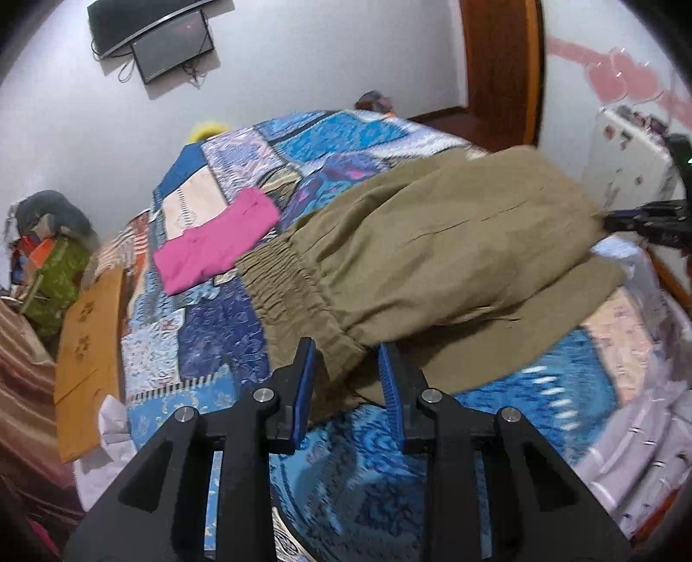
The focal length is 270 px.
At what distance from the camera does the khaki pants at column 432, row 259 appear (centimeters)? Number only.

17.2

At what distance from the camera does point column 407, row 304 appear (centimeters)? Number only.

15.2

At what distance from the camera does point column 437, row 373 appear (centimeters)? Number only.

14.7

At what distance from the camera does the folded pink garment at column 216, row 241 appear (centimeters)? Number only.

45.8

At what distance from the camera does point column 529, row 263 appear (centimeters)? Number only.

16.5

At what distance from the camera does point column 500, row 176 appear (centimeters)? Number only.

22.6

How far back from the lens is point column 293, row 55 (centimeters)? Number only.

111.4

